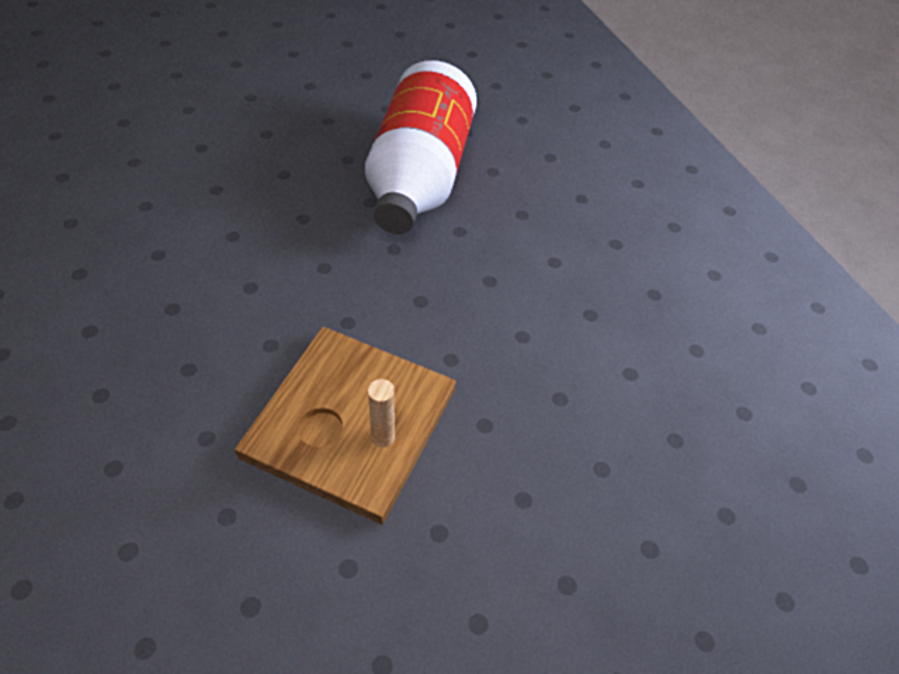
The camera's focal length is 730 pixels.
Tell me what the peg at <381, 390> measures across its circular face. 14 mm
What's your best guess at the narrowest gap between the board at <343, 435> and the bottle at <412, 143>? 93 mm
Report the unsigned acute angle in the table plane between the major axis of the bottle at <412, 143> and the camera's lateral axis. 79 deg
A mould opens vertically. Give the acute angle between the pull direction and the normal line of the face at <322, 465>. 0 deg
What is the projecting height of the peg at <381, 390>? 54 mm
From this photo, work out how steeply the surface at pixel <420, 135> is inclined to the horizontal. 11 deg
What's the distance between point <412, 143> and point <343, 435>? 223 mm
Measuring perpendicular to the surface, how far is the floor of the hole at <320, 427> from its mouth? 7 mm
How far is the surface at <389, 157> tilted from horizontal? 43 deg
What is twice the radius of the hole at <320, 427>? 28 mm
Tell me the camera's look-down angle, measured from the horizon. 53 deg
